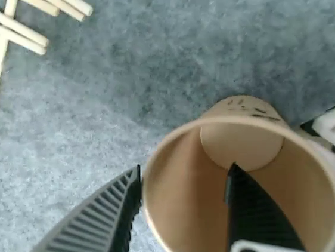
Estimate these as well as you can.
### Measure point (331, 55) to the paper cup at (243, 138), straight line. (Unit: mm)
69 mm

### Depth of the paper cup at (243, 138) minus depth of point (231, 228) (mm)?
91 mm

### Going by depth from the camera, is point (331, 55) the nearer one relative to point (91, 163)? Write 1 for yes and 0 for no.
1

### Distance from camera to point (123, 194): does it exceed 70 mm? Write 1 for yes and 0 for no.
1

